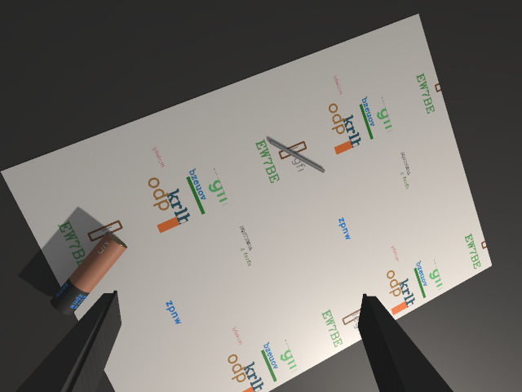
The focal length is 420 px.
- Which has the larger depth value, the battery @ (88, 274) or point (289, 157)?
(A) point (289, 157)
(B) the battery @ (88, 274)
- A
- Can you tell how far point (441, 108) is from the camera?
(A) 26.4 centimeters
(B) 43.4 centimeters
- B
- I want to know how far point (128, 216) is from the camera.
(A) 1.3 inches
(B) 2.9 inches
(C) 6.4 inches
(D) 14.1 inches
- D
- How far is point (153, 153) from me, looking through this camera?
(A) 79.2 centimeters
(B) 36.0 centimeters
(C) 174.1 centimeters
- B
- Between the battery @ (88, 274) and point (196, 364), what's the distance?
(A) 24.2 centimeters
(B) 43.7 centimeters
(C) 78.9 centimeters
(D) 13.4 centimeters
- D
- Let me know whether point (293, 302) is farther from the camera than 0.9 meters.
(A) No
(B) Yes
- A
